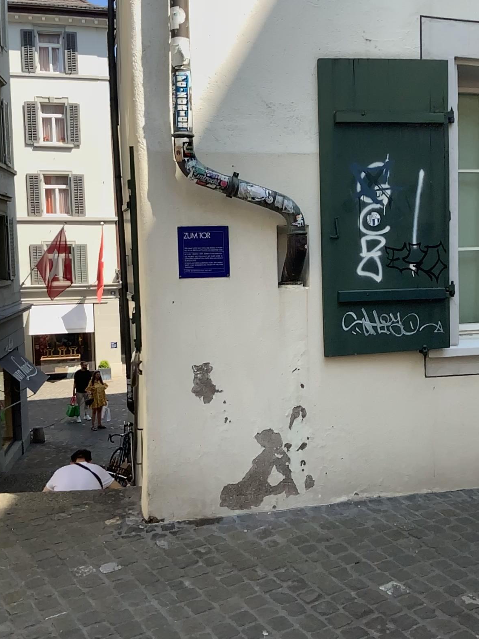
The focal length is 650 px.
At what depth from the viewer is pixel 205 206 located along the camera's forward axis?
11.4 ft

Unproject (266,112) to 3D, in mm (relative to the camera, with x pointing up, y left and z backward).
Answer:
(1137, -146, -3517)

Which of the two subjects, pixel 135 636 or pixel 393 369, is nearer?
pixel 135 636

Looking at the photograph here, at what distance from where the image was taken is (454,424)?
3949 millimetres

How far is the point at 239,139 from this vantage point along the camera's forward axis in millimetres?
3493

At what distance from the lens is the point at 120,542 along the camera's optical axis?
3.35 meters

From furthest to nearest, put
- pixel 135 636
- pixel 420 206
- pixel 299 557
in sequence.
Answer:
pixel 420 206 → pixel 299 557 → pixel 135 636

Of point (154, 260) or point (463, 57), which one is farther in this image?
point (463, 57)

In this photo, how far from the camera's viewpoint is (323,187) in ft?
11.8

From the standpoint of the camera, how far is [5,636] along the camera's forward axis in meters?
2.49

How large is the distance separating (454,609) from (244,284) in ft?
6.10

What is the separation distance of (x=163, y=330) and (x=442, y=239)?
5.59 feet

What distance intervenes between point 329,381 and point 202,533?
108 centimetres

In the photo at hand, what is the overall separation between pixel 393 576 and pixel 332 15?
2.92 metres

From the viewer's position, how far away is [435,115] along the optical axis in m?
3.65

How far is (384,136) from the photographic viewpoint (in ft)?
11.9

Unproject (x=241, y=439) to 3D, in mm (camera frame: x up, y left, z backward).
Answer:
(-667, -14, -3620)

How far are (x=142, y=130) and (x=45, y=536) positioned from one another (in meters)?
2.19

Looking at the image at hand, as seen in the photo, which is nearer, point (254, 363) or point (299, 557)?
point (299, 557)

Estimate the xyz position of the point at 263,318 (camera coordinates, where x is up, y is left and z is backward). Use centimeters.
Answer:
(1, -13, -361)

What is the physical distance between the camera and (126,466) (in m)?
4.73

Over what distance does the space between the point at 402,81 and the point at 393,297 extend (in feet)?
4.00

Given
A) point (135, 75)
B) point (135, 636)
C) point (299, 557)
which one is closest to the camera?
point (135, 636)
